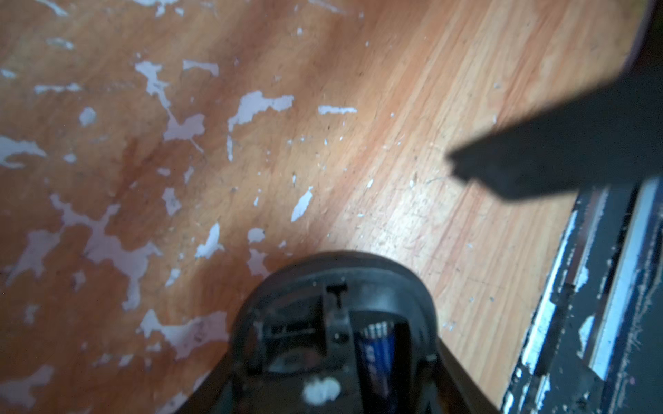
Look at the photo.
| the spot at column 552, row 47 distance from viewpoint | 14.9 centimetres |
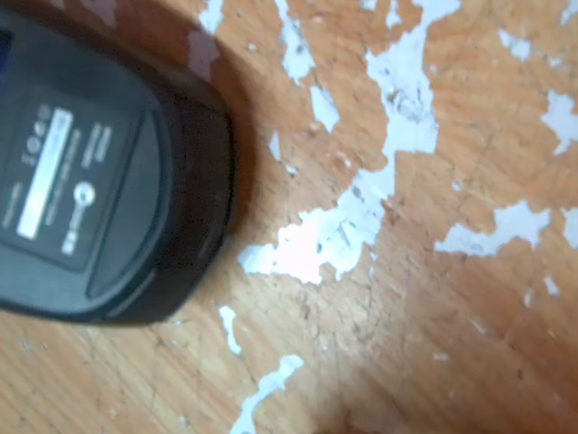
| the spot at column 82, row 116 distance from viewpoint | 10.1 centimetres |
